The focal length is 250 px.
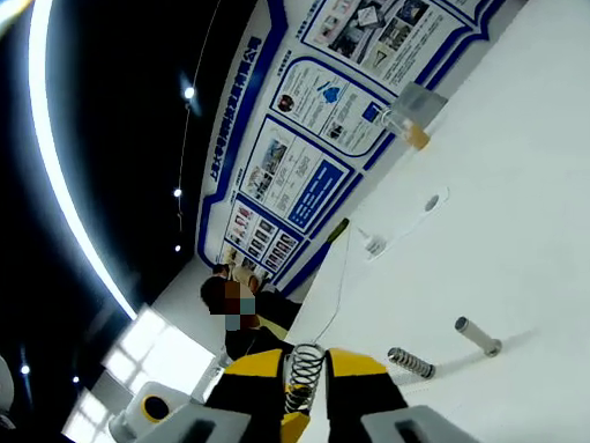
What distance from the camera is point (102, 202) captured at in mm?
2262

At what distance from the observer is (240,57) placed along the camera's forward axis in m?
2.044

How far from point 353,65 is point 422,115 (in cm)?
76.1

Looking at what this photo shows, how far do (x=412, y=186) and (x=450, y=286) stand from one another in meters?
0.419

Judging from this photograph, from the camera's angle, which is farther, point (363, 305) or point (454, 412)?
point (363, 305)

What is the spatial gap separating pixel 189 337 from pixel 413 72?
5182mm

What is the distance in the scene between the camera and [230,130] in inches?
105.16

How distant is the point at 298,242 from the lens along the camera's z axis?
3.375 meters

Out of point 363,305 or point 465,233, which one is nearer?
point 465,233

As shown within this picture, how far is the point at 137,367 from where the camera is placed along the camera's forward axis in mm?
3185

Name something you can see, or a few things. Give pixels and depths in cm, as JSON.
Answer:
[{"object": "spring", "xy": [409, 362], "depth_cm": 18.0}, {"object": "bare pin", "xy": [476, 336], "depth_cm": 12.7}]

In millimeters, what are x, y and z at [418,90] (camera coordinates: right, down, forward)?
(827, -912, 1334)

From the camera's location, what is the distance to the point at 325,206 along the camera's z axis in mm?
2820

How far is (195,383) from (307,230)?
3509 millimetres

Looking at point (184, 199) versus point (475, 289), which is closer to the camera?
point (475, 289)

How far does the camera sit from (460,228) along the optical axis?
0.292 m

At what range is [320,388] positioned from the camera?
0.355m

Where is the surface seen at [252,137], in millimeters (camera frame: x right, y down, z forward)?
(-489, -960, 2620)
